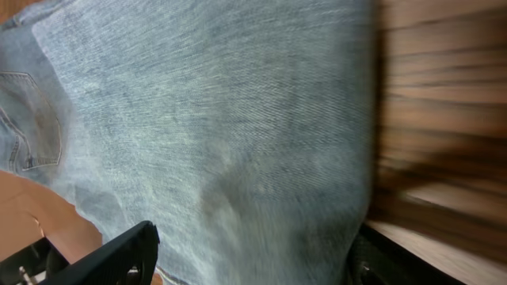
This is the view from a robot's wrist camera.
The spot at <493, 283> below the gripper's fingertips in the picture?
Yes.
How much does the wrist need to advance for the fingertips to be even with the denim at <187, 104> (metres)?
The remaining forward travel before the fingers are even with the denim at <187, 104> is 0.037 m.
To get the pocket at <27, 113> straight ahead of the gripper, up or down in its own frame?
In the tool frame, the vertical direction toward the pocket at <27, 113> is down.
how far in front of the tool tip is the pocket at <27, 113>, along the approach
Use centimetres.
The remaining forward travel before the fingers are even with the pocket at <27, 113> is 25.0 cm.
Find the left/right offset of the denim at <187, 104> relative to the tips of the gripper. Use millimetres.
The left/right gap between the gripper fingers and the denim at <187, 104> measures 28 mm left.
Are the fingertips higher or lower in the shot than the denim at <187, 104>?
The fingertips are lower in the shot.
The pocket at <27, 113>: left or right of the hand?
To grasp the pocket at <27, 113>, the jaws have to slide left.
